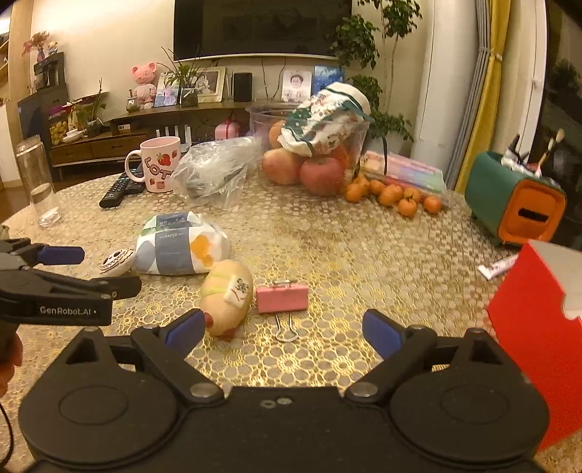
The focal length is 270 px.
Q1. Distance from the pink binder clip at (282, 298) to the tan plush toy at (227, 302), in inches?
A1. ~2.3 inches

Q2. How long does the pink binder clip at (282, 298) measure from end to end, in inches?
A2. It measures roughly 2.0 inches.

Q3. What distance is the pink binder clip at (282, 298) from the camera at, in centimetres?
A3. The depth is 26.0 centimetres.

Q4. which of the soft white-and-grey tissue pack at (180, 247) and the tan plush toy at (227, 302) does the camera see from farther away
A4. The soft white-and-grey tissue pack, by depth.

